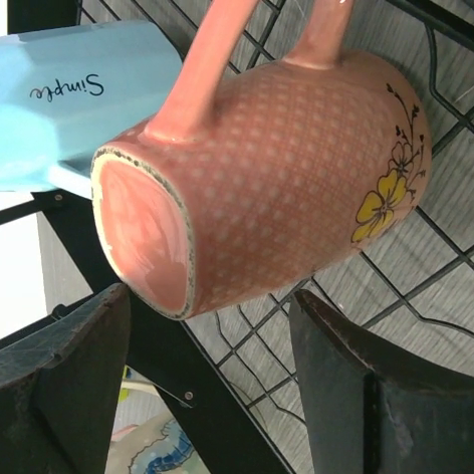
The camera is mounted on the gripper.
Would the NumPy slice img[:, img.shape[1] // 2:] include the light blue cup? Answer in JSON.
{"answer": "no"}
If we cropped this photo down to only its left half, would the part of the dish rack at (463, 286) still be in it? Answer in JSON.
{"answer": "no"}
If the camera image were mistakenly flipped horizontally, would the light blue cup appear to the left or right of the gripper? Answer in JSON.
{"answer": "right"}
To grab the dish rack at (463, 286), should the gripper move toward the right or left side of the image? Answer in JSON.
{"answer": "right"}
